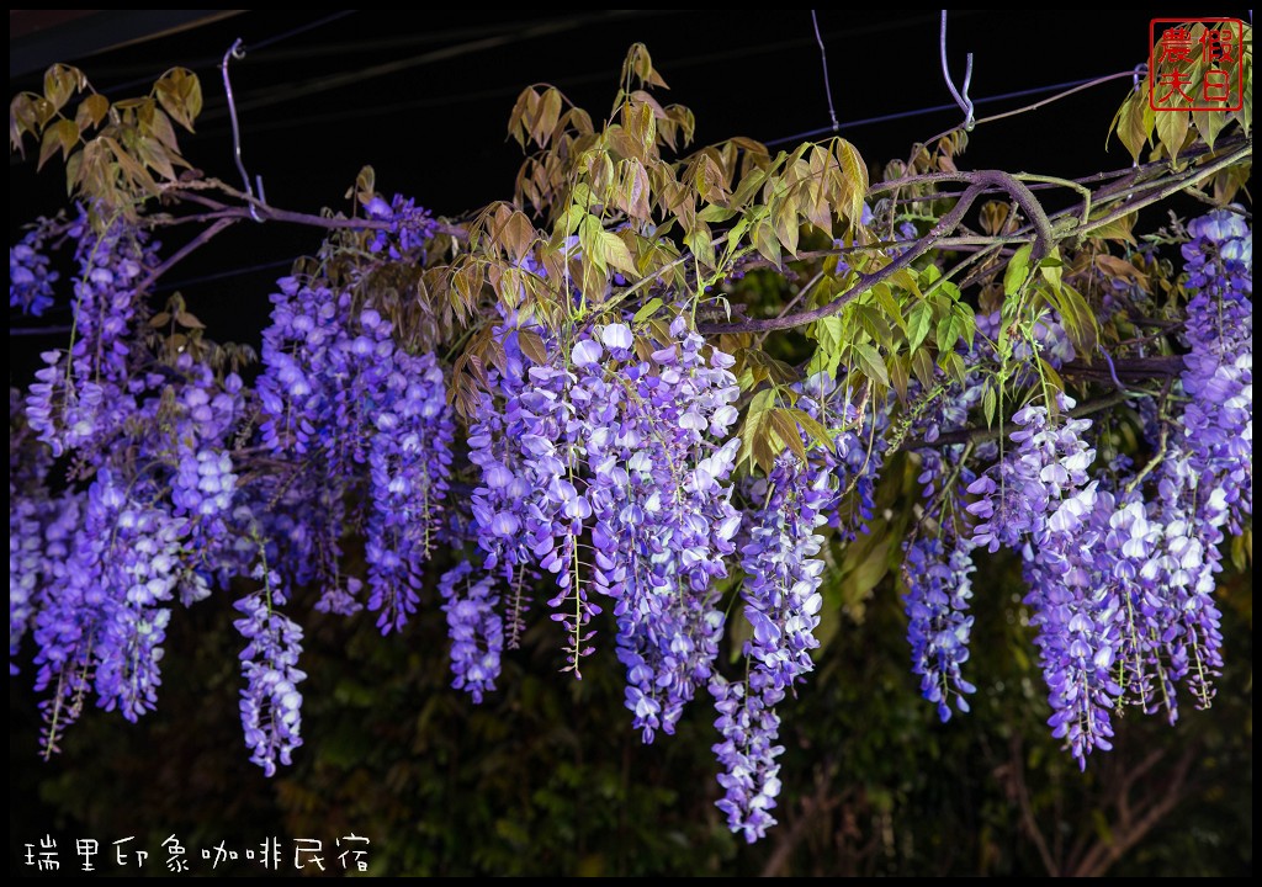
Regardless of distance from the camera, is the hanging purple flower raceme @ (659, 510) or the curved metal hook @ (237, 127) bigger? Answer: The hanging purple flower raceme
From this photo, how wide is the hanging purple flower raceme @ (659, 510) (metres)? Answer: 0.09 m
